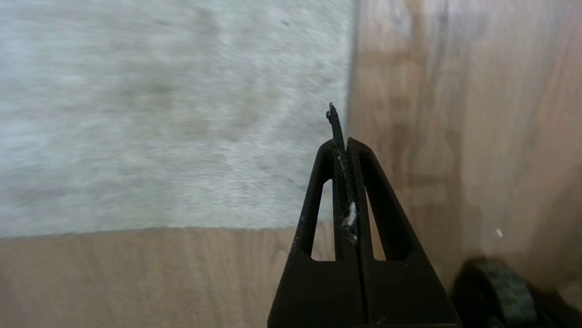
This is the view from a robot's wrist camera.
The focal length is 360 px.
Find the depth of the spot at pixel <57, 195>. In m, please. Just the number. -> 0.492
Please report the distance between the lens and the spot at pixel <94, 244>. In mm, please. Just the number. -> 539
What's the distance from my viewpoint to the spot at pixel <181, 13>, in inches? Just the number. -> 16.0
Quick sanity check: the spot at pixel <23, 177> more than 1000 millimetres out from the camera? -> no
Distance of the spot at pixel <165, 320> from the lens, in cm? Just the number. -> 61.7
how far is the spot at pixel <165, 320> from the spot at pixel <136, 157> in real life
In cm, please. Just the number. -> 30.8
